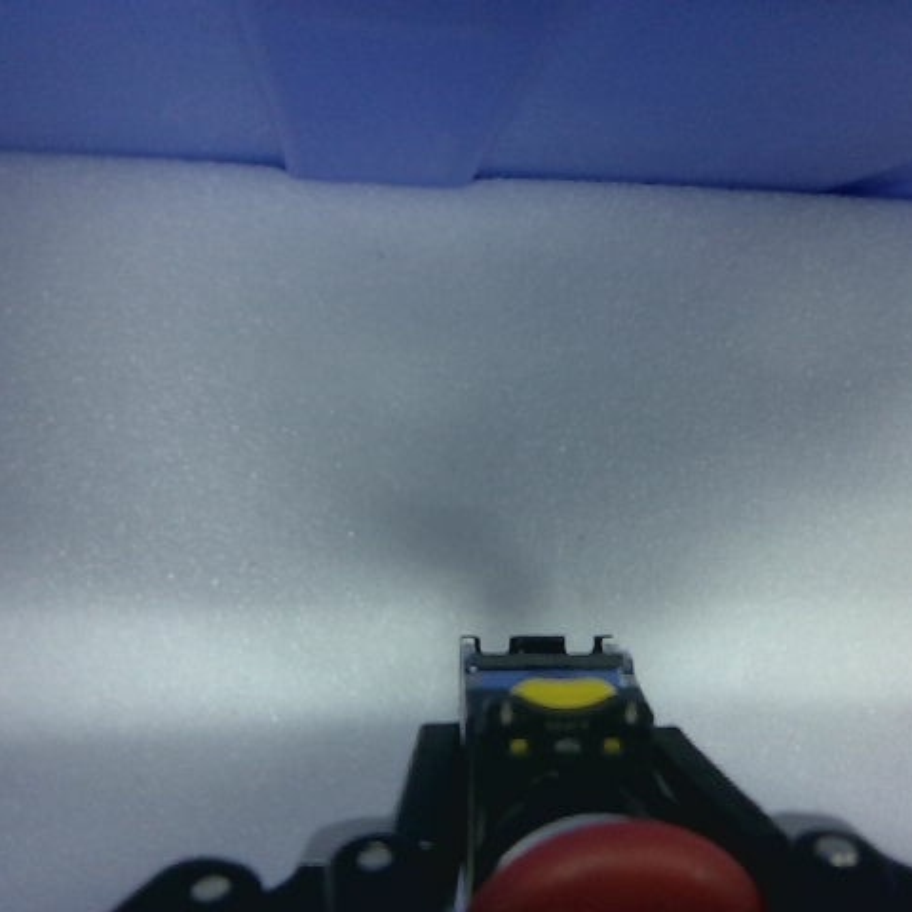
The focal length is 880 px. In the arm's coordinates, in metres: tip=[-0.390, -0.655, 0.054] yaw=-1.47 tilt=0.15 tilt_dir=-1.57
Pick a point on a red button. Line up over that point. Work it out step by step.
Red button: pixel (608, 865)
Where the gripper would land: (527, 725)
Error right in the picture ≈ -0.006 m (measured parallel to the ground, though from here the point appears right of the landing spot)
Error up in the picture ≈ 0.019 m (measured parallel to the ground, though from here the point appears below the landing spot)
Picture right, in the arm's axes = (cos(yaw), sin(yaw)) = (cos(-1.47), sin(-1.47)) = (0.101, -0.995)
Picture up, in the arm's axes = (-sin(yaw), cos(yaw)) = (0.995, 0.101)
Move = error right × picture right + error up × picture up = -0.006 × (0.101, -0.995) + 0.019 × (0.995, 0.101) = (0.018, 0.008) m
New position = tip + move = (-0.390, -0.655) + (0.018, 0.008) = (-0.372, -0.647) m
Length of the move = √(0.018² + 0.008²) = 0.01970 m
Lined up already (within 0.02 m)? 0.01970 < 0.02, so yes
